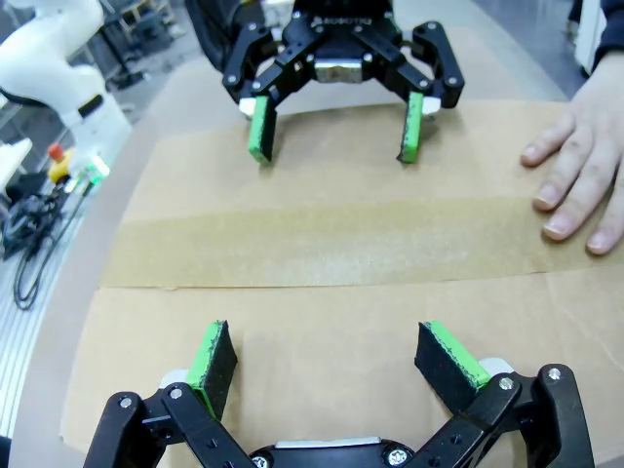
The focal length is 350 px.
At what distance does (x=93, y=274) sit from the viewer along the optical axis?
345 mm

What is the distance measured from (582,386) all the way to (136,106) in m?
2.900

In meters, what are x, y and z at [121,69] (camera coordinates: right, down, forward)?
(-1.810, -1.613, 2.755)

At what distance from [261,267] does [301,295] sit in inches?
1.07

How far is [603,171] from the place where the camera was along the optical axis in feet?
0.485

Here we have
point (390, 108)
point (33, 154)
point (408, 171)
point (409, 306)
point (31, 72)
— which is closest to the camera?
point (409, 306)

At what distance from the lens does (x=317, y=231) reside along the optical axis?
0.185 metres

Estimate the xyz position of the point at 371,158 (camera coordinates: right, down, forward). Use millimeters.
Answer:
(36, -50, 211)

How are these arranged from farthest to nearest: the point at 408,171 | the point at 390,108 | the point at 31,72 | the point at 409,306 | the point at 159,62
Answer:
the point at 159,62 → the point at 31,72 → the point at 390,108 → the point at 408,171 → the point at 409,306

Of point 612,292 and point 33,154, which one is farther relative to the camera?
point 33,154

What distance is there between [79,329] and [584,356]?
1.340 feet

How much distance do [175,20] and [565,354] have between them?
15.049 ft

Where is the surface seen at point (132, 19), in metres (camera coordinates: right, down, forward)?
(-1.965, -2.405, 2.984)

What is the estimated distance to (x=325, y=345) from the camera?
0.148 m

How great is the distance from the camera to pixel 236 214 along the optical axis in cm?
20.2

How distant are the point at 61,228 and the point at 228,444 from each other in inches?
28.21

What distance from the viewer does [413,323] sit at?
0.479 ft

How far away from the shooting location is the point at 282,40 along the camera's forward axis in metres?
0.211

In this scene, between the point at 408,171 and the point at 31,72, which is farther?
the point at 31,72

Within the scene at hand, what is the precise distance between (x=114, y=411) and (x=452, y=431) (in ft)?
0.291

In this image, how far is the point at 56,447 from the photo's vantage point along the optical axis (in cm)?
22.9

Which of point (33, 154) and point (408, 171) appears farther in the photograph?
point (33, 154)

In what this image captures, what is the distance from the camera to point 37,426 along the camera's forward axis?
9.59 inches
